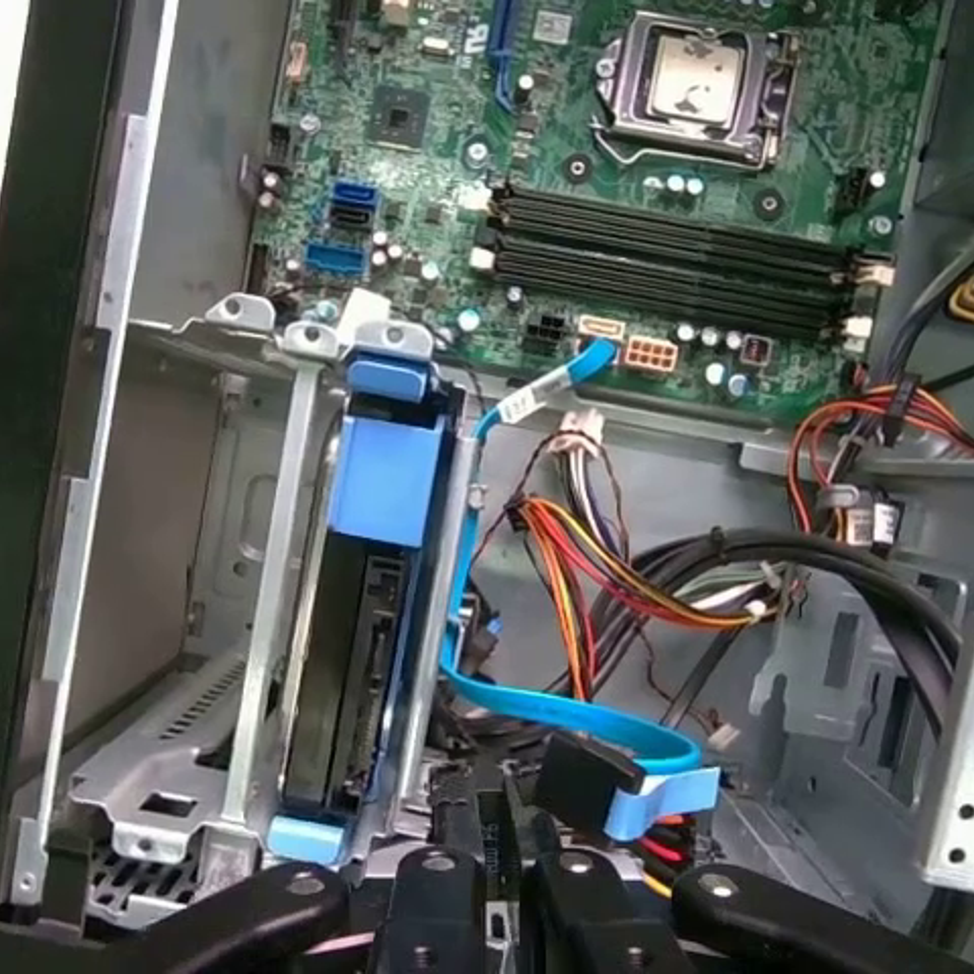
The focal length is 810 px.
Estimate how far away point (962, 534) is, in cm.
23.8
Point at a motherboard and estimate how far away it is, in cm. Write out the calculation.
Pixel: (662, 177)
Edge pixels: (277, 106), (897, 221)
Apparent span = sqrt((897 - 277)^2 + (221 - 106)^2) = 631 px
Physical span: about 24.6 cm
Depth = focal length * physical span / apparent span = 810 * 24.6 / 631 = 31.6 cm
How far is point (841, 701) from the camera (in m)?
0.277
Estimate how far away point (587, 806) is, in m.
0.146
